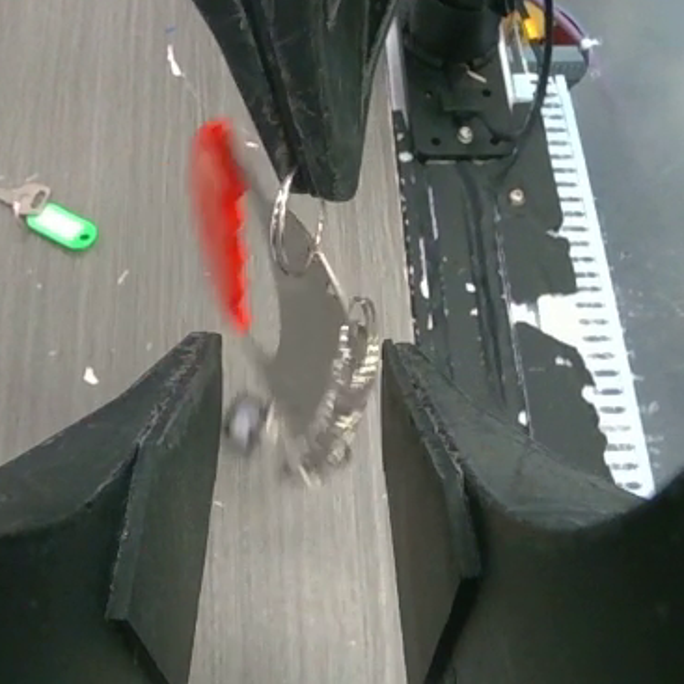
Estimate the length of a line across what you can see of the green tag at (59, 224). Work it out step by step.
Actual size ~ 3.8 cm
Opposite edges: (38, 214), (91, 241)
Size in the image = sqrt((91 - 38)**2 + (241 - 214)**2) = 59 px
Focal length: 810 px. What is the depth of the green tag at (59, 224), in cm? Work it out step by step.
Distance = focal length * actual size / size in the image = 810 * 3.8 / 59 = 52.2 cm
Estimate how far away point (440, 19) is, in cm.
53.0
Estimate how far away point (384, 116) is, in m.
0.56
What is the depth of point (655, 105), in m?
0.57
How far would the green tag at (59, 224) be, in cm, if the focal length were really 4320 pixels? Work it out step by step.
Distance = focal length * actual size / size in the image = 4320 * 3.8 / 59 = 278.2 cm
